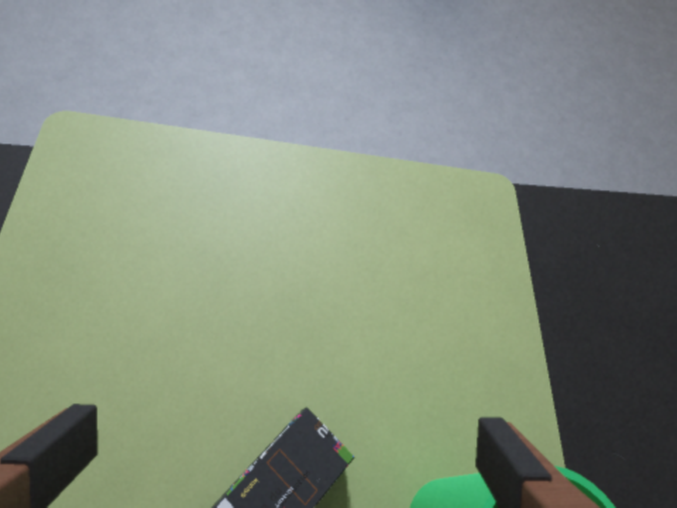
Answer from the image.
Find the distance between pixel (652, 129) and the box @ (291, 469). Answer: ~221.7 centimeters
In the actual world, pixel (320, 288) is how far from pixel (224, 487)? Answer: ~12.2 centimeters
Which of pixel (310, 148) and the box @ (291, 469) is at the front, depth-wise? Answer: the box @ (291, 469)
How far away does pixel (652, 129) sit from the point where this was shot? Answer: ~184.7 centimeters
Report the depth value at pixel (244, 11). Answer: ~162.5 centimeters
